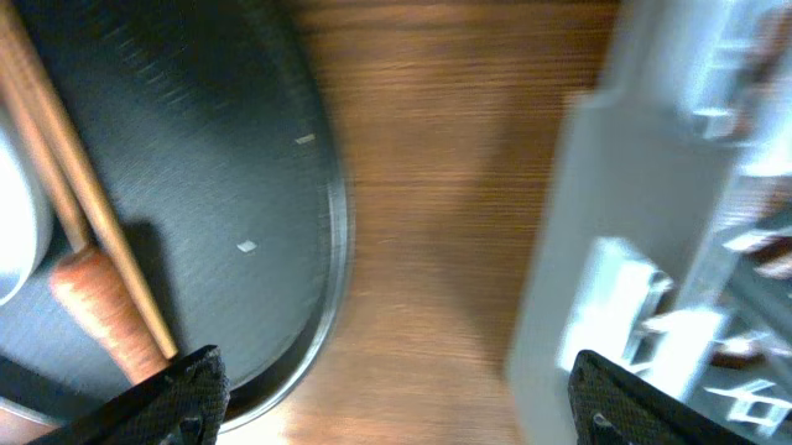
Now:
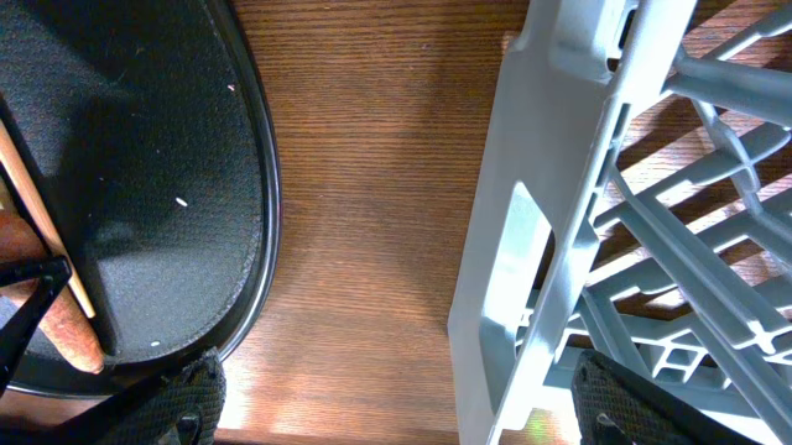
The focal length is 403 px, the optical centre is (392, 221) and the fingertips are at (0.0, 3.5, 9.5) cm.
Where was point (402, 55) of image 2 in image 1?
[473, 109]
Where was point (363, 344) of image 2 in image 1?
[416, 388]
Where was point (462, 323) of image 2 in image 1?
[529, 370]
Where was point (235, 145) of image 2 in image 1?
[302, 193]
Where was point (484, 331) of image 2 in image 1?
[560, 382]
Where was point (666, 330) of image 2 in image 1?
[740, 380]
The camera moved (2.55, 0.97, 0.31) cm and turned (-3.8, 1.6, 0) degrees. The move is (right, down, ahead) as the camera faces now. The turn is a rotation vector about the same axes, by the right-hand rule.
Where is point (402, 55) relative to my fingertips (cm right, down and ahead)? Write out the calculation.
Match in image 1: (473, 109)
Lens distortion: small
With the camera's turn undone = (473, 109) rotated by (3.8, -1.6, 0) degrees = (463, 80)
Parallax in x = 463 - 402 = 61 px
Pixels from centre = 463 - 392 = 71 px
Depth = (focal length * move right - pixels from centre * move ahead) / parallax = (403 * 2.55 - 71 * 0.31) / 61 = (1027.65 - 22.01) / 61 = 1005.64 / 61 = 16.5 cm
Right of the camera = (x - centre x) * depth / focal length = (402 - 392) * 16.5 / 403 = 0.4 cm
Down from the camera = (y - centre y) * depth / focal length = (55 - 221) * 16.5 / 403 = -6.8 cm
From the fingertips = (right, down, depth) - fingertips = (0.4, -6.8, 16.5) - (0.0, 3.5, 9.5) = (0.4, -10.3, 7.0) cm
Would the fingertips close on that exact spot? no
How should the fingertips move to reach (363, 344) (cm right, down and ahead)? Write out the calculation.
Match in image 1: (416, 388)
Lens distortion: small
With the camera's turn undone = (416, 388) rotated by (3.8, -1.6, 0) degrees = (404, 357)
Parallax in x = 404 - 363 = 41 px
Pixels from centre = 404 - 392 = 12 px
Depth = (focal length * move right - pixels from centre * move ahead) / parallax = (403 * 2.55 - 12 * 0.31) / 41 = (1027.65 - 3.72) / 41 = 1023.93 / 41 = 25.0 cm
Right of the camera = (x - centre x) * depth / focal length = (363 - 392) * 25.0 / 403 = -1.8 cm
Down from the camera = (y - centre y) * depth / focal length = (344 - 221) * 25.0 / 403 = 7.6 cm
From the fingertips = (right, down, depth) - fingertips = (-1.8, 7.6, 25.0) - (0.0, 3.5, 9.5) = (-1.8, 4.1, 15.5) cm
Would the fingertips close on that exact spot? no
